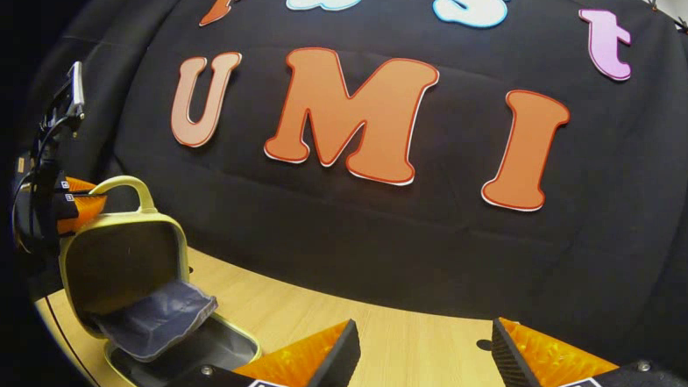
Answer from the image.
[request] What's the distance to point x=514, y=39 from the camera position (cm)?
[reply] 47.6 cm.
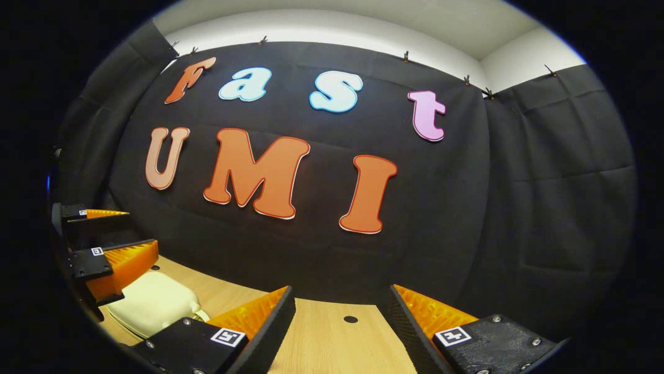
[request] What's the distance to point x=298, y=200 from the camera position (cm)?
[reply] 66.3 cm.
